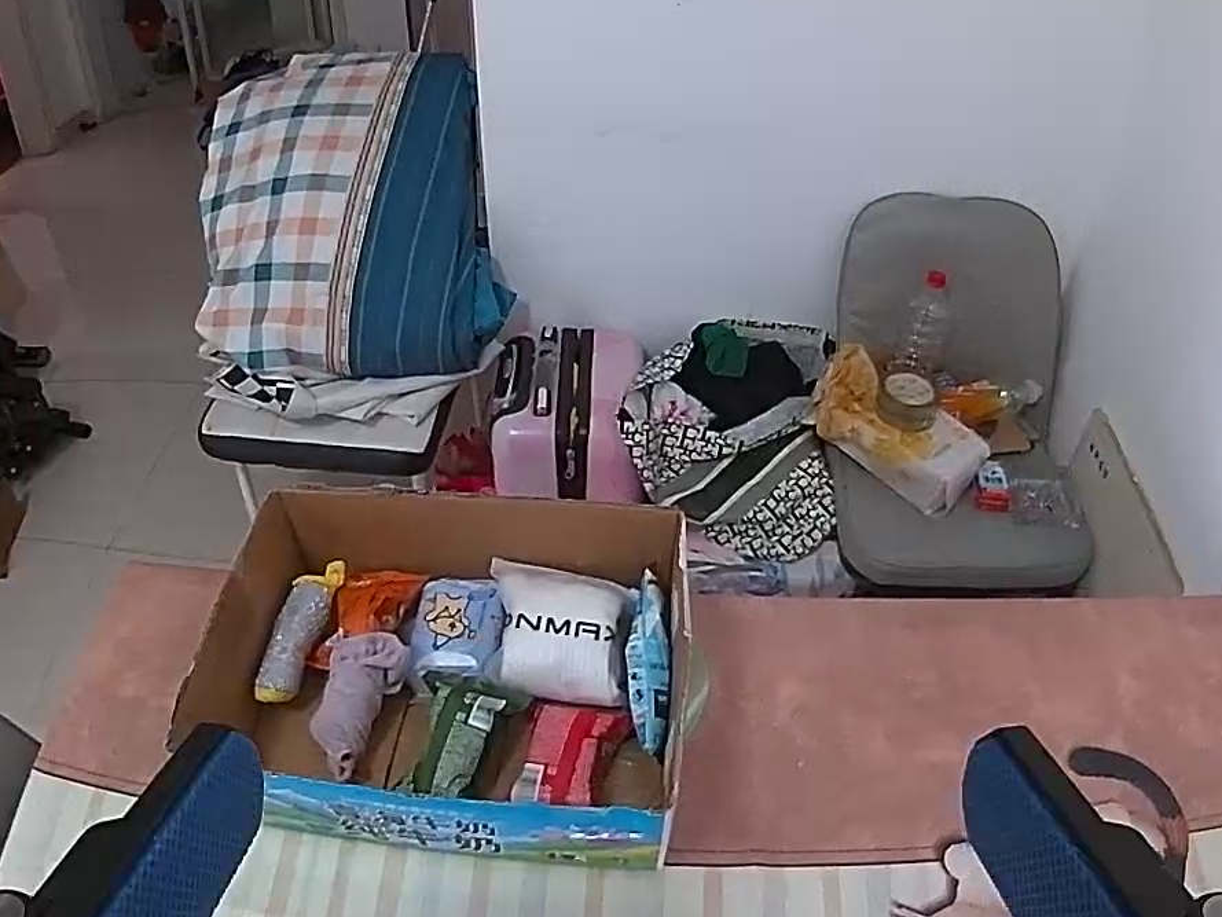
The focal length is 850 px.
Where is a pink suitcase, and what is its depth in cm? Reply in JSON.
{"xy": [558, 439], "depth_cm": 123.9}
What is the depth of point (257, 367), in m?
1.304
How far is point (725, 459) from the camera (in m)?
1.294
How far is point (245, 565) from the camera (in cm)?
61.3
